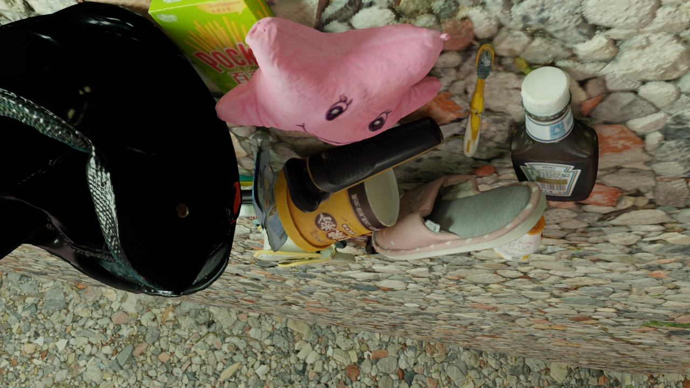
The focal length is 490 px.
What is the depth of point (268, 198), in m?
0.62
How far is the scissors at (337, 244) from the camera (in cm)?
88.8
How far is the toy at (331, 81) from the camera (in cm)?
38.6
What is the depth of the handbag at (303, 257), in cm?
82.9
